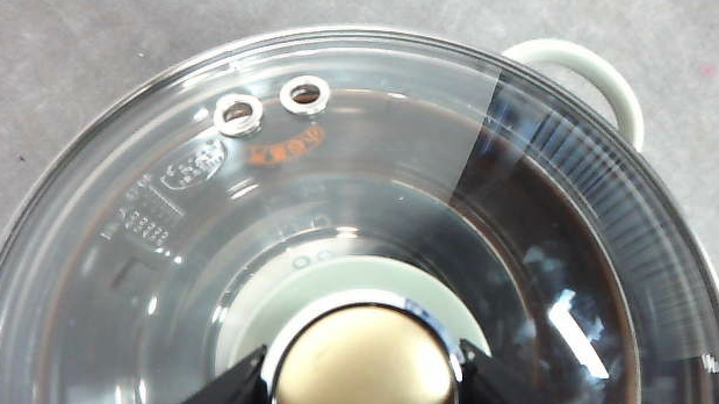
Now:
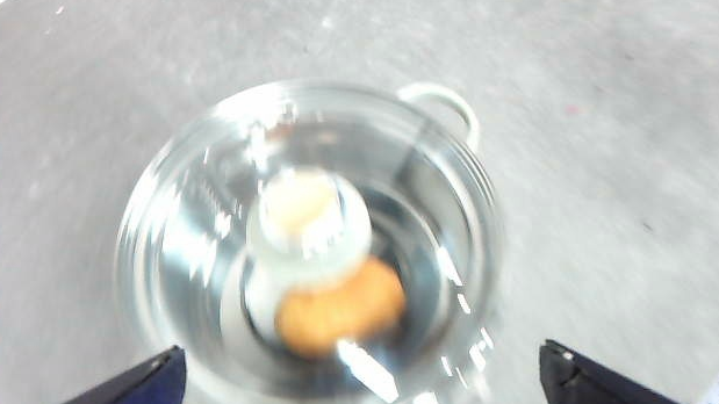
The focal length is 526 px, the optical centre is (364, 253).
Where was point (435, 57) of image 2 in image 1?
out of view
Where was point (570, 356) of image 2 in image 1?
on the gripper
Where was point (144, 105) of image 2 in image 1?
[43, 17]
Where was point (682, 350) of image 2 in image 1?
out of view
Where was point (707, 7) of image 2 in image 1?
out of view
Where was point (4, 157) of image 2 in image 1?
out of view
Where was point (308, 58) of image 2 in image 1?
out of view
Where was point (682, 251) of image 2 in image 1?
out of view
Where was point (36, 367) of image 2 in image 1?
out of view
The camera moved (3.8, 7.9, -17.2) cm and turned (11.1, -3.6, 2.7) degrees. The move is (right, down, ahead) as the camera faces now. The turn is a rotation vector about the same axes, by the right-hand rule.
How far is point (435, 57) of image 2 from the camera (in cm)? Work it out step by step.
In image 1: out of view, so can't triangulate
Estimated depth: about 54.7 cm
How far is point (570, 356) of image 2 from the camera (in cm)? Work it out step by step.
In image 1: it moves with the camera, so can't triangulate
Estimated depth: about 10.2 cm
